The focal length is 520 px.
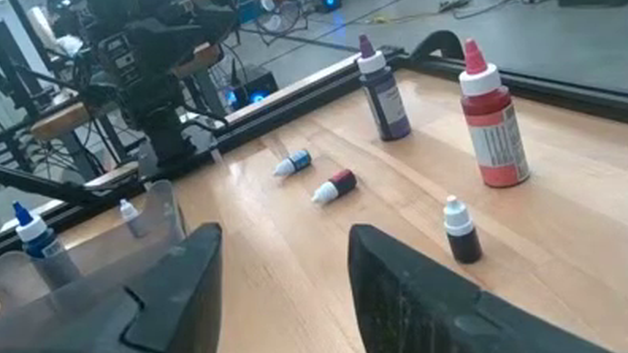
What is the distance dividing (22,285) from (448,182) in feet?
1.36

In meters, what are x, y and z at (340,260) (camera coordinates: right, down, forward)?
(0.020, 0.068, 0.422)

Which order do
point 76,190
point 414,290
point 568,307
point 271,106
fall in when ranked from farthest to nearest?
point 271,106 > point 76,190 > point 568,307 > point 414,290

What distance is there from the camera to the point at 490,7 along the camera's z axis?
3886mm

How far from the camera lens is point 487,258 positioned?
364mm

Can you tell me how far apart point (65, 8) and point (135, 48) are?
141 mm

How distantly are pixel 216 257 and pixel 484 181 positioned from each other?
1.266ft

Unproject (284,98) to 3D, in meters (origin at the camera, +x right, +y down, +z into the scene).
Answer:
(-0.049, -0.124, 0.817)

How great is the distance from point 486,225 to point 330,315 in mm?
132

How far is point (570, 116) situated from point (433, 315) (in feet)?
1.56

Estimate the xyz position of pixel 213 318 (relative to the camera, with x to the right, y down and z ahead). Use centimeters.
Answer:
(-1.7, 2.4, 8.6)

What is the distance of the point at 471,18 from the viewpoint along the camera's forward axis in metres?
3.85

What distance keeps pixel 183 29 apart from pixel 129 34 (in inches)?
2.35

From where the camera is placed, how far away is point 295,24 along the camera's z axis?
4.38 meters

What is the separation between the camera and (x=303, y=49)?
382.5 centimetres

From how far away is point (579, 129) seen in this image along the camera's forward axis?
0.47m

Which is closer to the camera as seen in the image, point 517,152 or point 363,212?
point 517,152

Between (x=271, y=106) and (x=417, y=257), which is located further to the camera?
(x=271, y=106)

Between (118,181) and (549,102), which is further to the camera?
(118,181)

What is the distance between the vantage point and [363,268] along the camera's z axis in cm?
10.3

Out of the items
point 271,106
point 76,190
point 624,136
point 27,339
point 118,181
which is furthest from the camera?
point 271,106

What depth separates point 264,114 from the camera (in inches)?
31.72

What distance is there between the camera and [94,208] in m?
0.72
